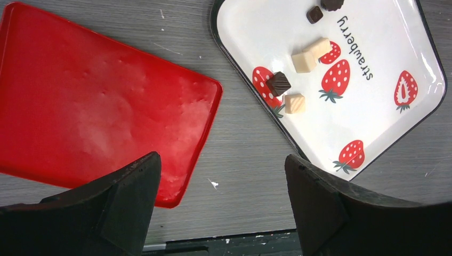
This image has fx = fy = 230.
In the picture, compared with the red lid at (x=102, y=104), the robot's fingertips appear lower.
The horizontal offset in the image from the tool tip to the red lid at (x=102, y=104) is 6.1 inches left.
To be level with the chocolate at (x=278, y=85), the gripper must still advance 6.6 inches.
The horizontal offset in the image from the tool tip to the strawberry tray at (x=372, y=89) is 9.4 inches right.
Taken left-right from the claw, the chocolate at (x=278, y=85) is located 3.0 inches right.
